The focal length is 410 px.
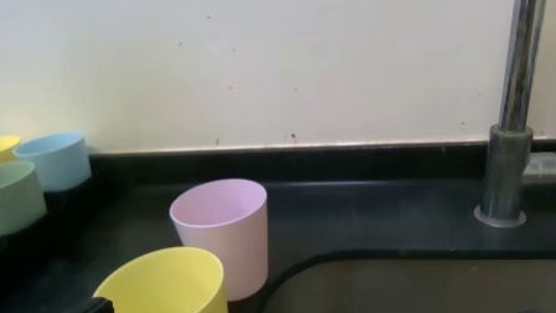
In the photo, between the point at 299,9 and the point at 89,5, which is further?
the point at 89,5

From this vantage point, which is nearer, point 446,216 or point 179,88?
point 446,216

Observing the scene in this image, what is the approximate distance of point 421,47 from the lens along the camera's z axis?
1.406 feet

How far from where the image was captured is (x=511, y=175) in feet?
1.158

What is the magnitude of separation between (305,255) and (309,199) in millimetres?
103

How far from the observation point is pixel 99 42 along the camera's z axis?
0.502 meters

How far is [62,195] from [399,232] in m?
0.376

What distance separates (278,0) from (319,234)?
24.7cm

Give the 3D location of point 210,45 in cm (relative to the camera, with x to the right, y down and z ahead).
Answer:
(-7.4, -12.4, 47.6)

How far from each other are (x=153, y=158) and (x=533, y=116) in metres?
0.462

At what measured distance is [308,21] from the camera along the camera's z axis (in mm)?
443

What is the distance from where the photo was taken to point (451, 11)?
41.0cm

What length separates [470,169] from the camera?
45.3 cm

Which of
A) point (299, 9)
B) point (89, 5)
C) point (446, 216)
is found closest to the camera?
point (446, 216)

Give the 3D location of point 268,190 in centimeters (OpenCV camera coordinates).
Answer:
(-1.0, 4.2, 50.1)

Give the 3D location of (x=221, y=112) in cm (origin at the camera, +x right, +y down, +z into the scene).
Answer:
(-6.7, -5.2, 50.6)

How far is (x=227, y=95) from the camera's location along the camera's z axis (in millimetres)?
496

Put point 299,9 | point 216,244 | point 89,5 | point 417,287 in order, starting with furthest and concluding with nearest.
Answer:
point 89,5, point 299,9, point 417,287, point 216,244

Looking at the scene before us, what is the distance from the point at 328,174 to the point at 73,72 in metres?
0.333

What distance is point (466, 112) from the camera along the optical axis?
1.456 feet

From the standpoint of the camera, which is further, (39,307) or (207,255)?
(39,307)

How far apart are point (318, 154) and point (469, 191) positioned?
7.00 inches

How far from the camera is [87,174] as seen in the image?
52.4 centimetres
